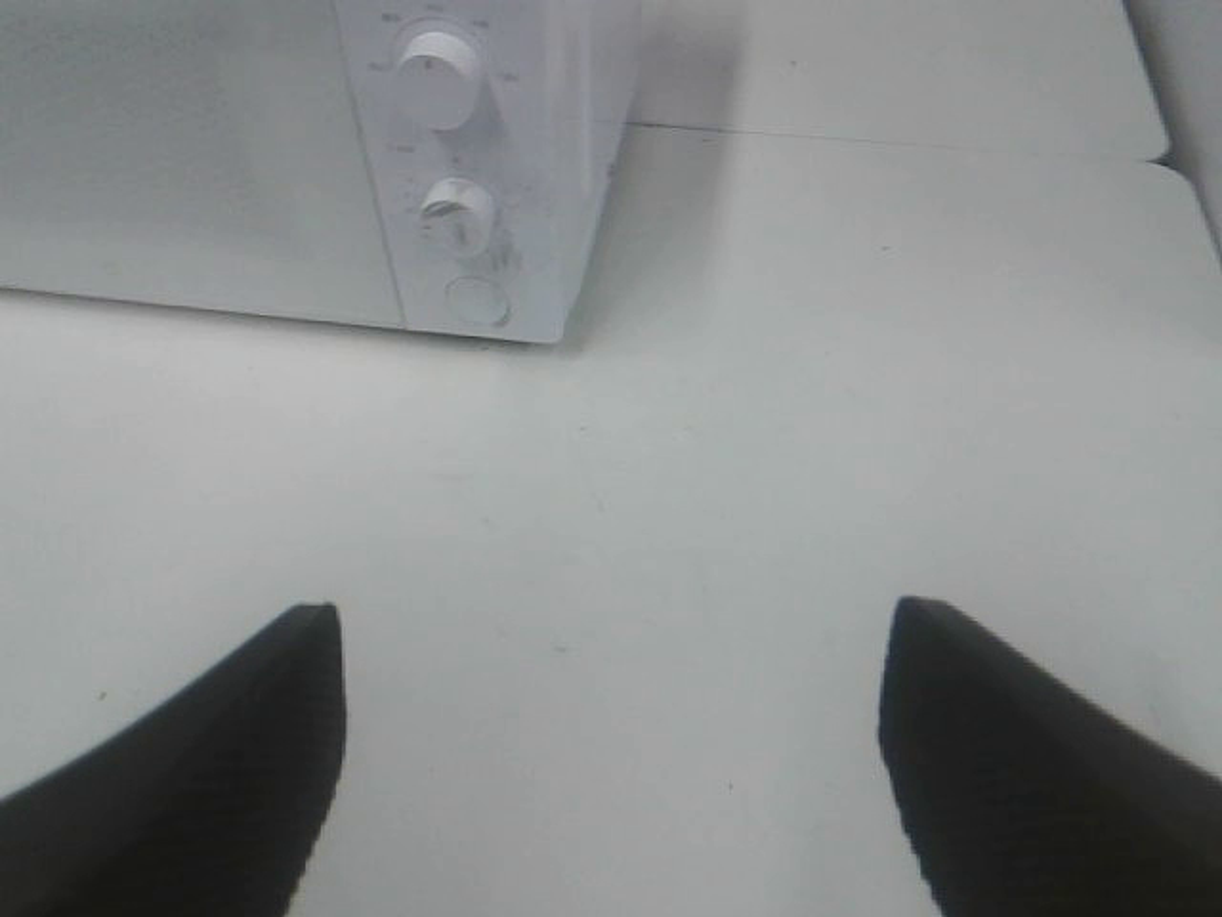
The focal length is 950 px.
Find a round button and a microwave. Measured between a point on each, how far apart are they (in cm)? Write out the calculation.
Round button: pixel (440, 62), depth ≈ 39.9 cm
Microwave: pixel (384, 163), depth ≈ 46.5 cm
Offset in the image plane ≈ 4.6 cm
Depth offset = 46.5 - 39.9 = 6.6 cm
Distance = √(offset in the image plane² + depth offset²) = √(4.6² + 6.6²) = 8.0 cm
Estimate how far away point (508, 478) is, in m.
0.507
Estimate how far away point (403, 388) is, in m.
0.549
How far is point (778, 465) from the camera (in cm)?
50.9
